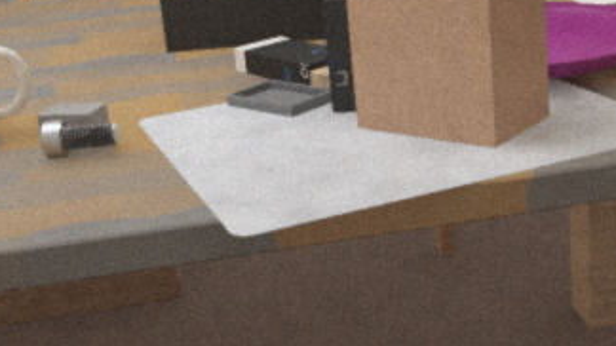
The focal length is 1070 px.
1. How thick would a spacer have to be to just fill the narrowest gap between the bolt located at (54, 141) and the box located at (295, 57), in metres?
roughly 0.204 meters
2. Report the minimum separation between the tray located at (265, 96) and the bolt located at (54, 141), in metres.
roughly 0.128 meters
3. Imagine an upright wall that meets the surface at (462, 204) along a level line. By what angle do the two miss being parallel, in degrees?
roughly 0°
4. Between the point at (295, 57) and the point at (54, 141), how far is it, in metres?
roughly 0.267 meters
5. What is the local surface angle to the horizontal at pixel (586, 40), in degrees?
roughly 3°
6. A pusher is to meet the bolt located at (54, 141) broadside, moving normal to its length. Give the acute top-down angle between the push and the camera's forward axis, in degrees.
roughly 1°
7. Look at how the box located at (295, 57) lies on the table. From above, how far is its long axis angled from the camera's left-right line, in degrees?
roughly 52°
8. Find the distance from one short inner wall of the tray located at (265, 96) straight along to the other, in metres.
roughly 0.079 meters
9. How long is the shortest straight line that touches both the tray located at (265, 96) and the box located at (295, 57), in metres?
roughly 0.018 meters
